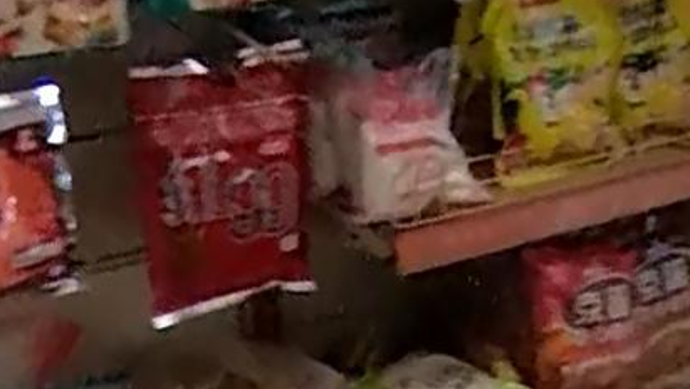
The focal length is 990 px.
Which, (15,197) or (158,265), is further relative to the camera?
(158,265)

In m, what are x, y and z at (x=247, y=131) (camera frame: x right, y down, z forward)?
(-0.088, -0.057, 0.897)

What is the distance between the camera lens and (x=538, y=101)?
1044mm

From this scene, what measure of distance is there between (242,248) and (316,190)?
0.377 ft

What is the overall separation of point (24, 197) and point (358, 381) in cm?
49.1

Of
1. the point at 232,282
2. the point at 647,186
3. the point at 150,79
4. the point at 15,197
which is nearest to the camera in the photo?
the point at 15,197

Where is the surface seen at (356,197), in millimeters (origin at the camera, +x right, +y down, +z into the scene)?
(12, 3, 994)

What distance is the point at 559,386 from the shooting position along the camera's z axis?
113.2 cm

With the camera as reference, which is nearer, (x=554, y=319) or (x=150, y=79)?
(x=150, y=79)

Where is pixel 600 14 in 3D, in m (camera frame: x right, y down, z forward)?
(0.265, -0.187, 1.041)

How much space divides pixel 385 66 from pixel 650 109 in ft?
0.95

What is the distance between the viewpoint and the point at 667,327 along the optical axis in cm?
122.4

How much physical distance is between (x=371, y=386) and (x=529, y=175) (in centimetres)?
29.5

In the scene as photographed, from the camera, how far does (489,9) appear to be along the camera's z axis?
101.7 centimetres

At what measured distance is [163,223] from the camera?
2.991 ft

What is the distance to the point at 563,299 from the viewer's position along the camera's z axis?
1.13 meters

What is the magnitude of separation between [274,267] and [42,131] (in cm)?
28.4

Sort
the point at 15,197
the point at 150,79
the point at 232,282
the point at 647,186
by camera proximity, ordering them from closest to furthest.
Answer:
the point at 15,197 → the point at 150,79 → the point at 232,282 → the point at 647,186

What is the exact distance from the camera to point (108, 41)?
71.7 cm

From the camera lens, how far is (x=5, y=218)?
2.466 ft

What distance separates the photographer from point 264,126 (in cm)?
89.8

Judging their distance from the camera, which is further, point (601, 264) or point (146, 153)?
point (601, 264)

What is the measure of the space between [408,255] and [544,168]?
19.2 centimetres
